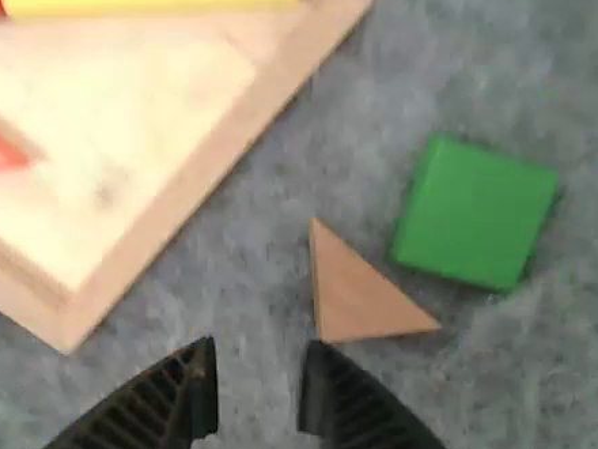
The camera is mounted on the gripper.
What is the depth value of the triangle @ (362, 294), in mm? The triangle @ (362, 294) sits about 171 mm away.
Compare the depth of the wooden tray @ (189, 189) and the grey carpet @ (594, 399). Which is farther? The more distant is the grey carpet.
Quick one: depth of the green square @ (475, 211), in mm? The depth is 168 mm.
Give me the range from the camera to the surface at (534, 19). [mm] Maybe 170 mm.
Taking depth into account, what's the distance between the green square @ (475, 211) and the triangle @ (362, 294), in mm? Just about 37 mm.
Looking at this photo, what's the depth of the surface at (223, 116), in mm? Estimated at 160 mm.
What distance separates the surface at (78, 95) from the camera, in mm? It's 155 mm away.
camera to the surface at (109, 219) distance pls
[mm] The depth is 161 mm.
